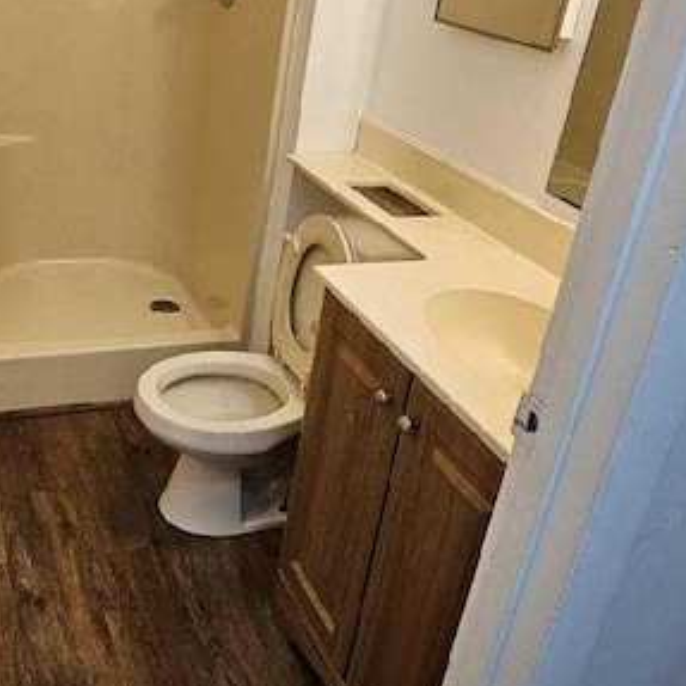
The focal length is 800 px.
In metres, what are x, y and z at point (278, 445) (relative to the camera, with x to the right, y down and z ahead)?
(-0.16, 0.23, 1.89)

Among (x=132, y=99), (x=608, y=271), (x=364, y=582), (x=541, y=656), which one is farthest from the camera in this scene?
(x=132, y=99)

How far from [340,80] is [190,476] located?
1104 millimetres

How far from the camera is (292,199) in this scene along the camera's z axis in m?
2.21

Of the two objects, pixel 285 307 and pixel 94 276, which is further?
pixel 94 276

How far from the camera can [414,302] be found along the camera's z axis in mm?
1442

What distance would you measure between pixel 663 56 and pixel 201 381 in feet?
5.07

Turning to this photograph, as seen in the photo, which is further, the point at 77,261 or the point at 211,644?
the point at 77,261

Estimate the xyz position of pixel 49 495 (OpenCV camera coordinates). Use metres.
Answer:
(-0.77, 0.40, 2.03)

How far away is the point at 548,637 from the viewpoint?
943 millimetres

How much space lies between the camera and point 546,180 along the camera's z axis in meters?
1.69

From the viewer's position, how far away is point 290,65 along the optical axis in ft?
6.87

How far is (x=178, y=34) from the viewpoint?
275 centimetres

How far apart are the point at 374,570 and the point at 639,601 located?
1.77ft

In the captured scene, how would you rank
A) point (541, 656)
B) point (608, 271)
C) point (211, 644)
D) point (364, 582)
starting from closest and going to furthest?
point (608, 271) < point (541, 656) < point (364, 582) < point (211, 644)

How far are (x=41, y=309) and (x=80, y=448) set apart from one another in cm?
66

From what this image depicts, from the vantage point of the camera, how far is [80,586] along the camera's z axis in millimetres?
1798

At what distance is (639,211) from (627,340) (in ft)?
0.39

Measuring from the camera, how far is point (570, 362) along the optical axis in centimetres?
87

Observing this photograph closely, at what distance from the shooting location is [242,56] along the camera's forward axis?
2420 mm

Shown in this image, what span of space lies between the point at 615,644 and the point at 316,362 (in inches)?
28.2

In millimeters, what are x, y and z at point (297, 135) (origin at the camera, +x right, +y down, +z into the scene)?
(-129, -560, 2128)

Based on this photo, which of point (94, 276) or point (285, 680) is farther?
point (94, 276)
